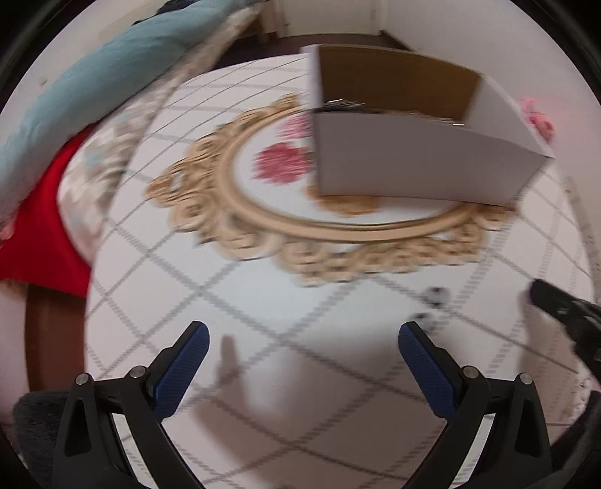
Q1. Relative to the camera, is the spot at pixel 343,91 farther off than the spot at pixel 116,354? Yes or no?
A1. yes

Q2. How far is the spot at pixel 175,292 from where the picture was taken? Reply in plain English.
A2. The camera is separated from the spot at pixel 175,292 by 14.2 centimeters.

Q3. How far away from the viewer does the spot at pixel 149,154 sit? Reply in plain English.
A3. The estimated depth of the spot at pixel 149,154 from the camera is 20.3 centimeters.

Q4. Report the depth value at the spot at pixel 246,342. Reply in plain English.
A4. The distance between the lens and the spot at pixel 246,342 is 12.7 centimeters.

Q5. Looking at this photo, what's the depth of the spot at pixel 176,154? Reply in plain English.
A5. From the look of it, the spot at pixel 176,154 is 19.5 centimeters from the camera.

